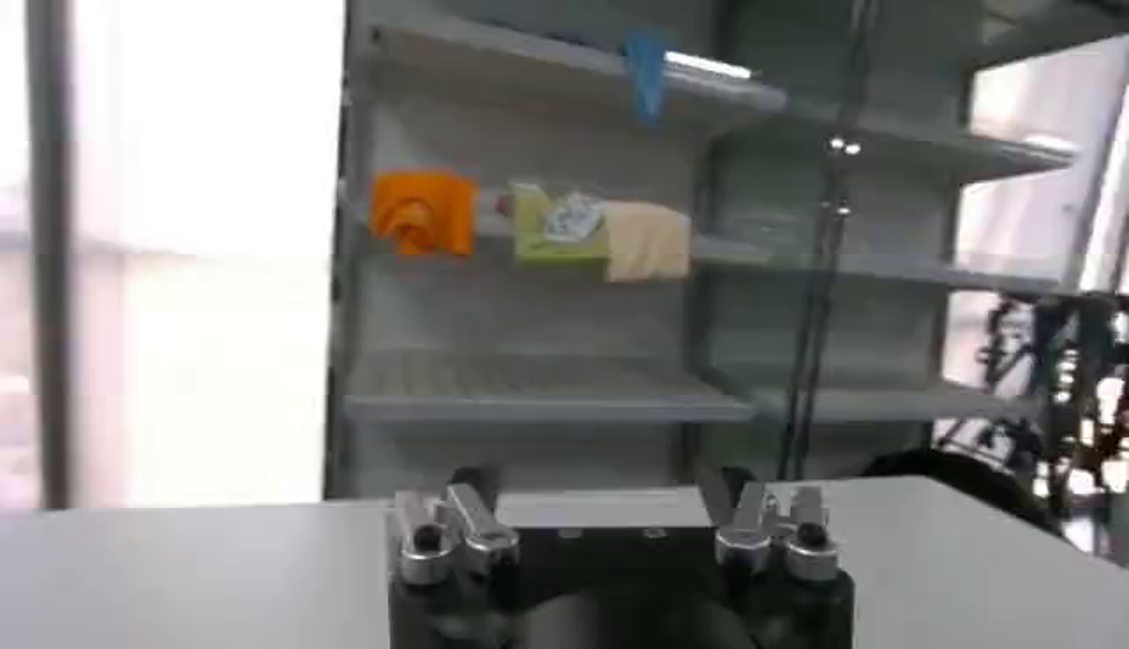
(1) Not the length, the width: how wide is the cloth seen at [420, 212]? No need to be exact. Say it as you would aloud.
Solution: one hundred seventy-eight millimetres
